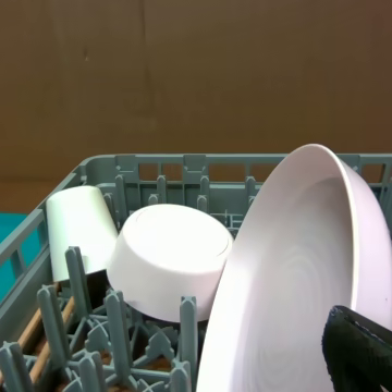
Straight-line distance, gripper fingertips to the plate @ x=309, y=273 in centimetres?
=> About 15.0 centimeters
